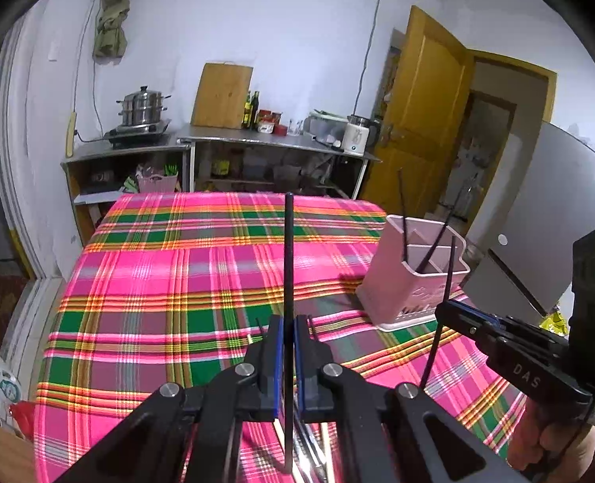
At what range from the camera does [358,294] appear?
385mm

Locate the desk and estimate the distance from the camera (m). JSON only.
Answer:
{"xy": [143, 283], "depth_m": 0.299}

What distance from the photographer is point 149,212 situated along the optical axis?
0.462m

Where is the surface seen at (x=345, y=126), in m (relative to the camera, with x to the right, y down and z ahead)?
(0.309, -0.744, 1.414)

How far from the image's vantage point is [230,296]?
325mm

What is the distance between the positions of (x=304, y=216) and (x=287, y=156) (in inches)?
45.45

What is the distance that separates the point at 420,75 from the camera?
122.0cm

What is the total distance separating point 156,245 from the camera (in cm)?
37.8

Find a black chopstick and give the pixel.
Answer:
[289, 260]

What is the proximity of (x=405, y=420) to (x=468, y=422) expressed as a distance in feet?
1.085

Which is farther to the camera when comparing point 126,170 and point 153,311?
point 126,170

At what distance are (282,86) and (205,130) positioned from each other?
0.615 meters

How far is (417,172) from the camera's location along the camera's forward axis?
1.721 metres

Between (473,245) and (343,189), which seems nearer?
(343,189)

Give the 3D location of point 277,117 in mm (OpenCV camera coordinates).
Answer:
(-129, -843, 1493)

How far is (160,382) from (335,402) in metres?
0.234

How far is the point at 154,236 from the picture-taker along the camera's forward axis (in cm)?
39.5

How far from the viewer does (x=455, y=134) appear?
161.8 centimetres
